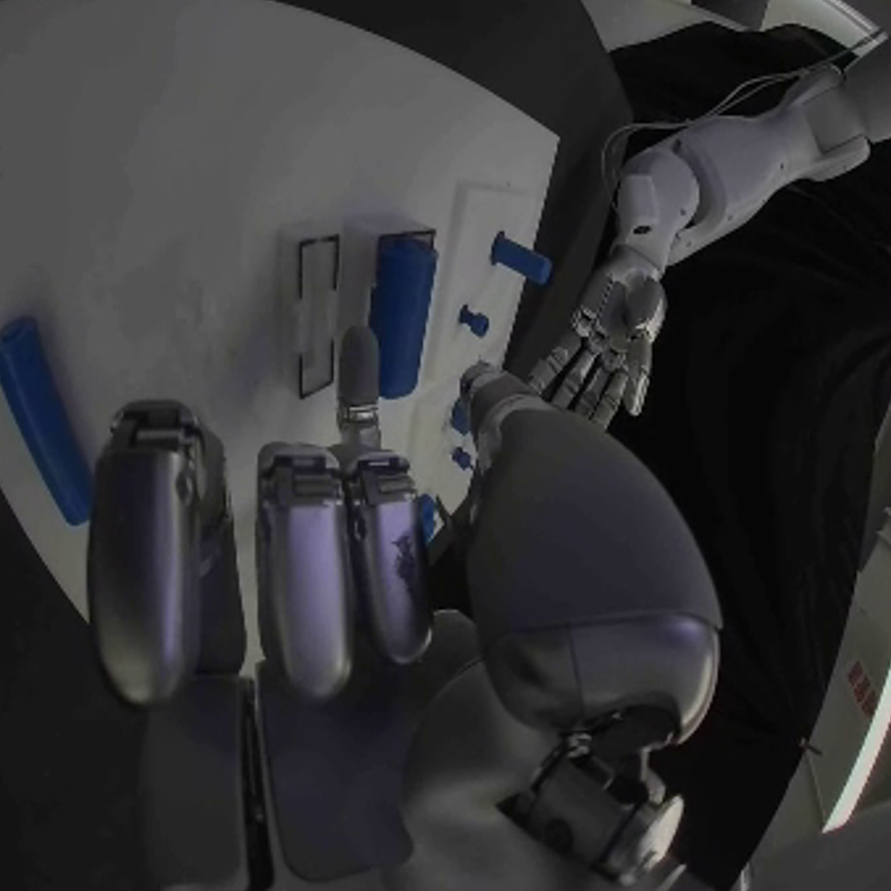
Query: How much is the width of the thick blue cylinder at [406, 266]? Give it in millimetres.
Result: 27 millimetres
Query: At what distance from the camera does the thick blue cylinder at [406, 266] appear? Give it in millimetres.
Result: 156 millimetres
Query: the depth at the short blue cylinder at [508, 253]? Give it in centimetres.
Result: 25.4 centimetres
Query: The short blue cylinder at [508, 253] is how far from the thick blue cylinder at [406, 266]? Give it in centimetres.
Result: 12.6 centimetres
